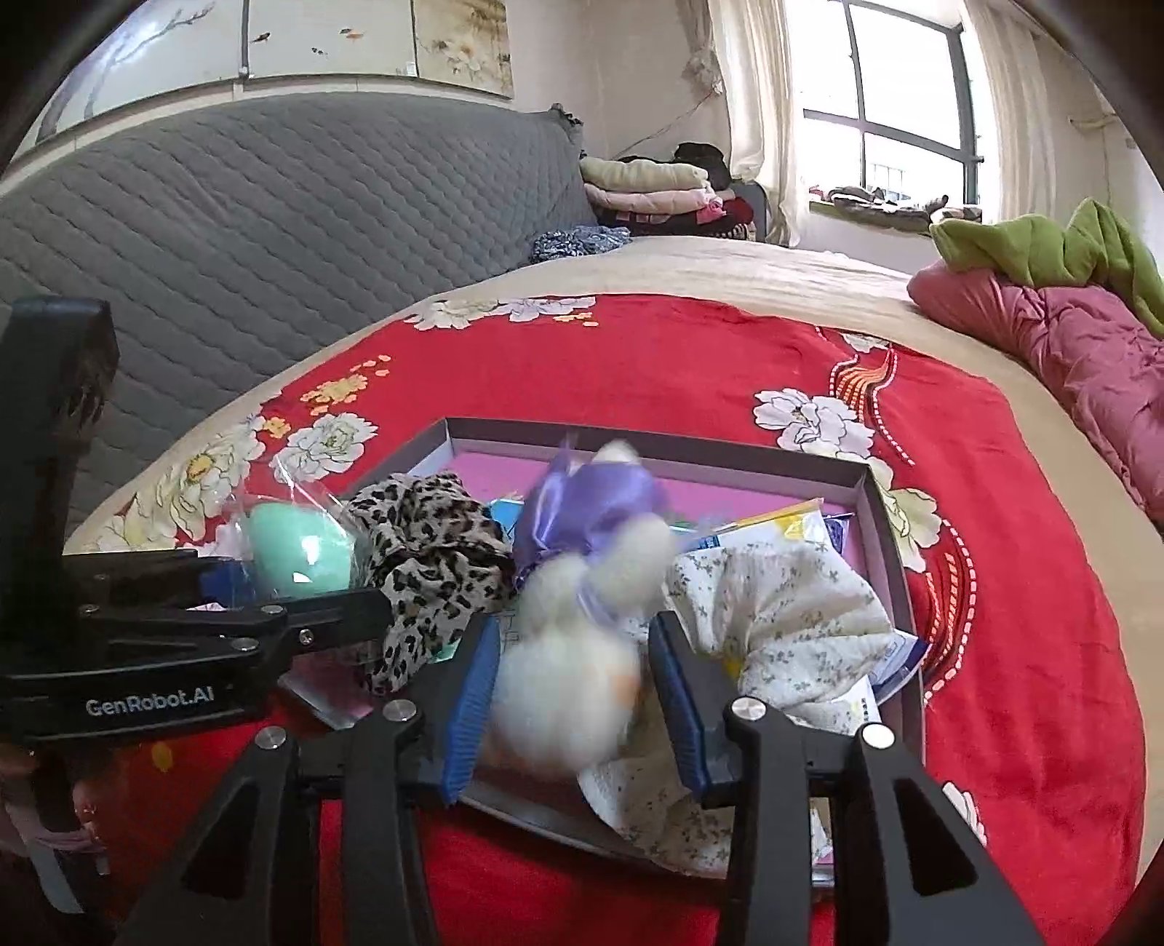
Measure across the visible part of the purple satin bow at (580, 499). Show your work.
Actual size ≈ 5.0 cm
Endpoints: (513, 541), (638, 464)
Apparent size = √((638 − 513)² + (541 − 464)²) = 147 px
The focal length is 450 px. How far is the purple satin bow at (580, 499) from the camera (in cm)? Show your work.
Depth = focal length × actual size ÷ apparent size = 450 × 5.0 ÷ 147 = 15.3 cm
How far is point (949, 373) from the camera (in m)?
0.369
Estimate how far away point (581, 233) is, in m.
1.204
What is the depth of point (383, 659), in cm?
15.2
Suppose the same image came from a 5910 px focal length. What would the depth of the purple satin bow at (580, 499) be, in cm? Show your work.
Depth = focal length × actual size ÷ apparent size = 5910 × 5.0 ÷ 147 = 201.0 cm
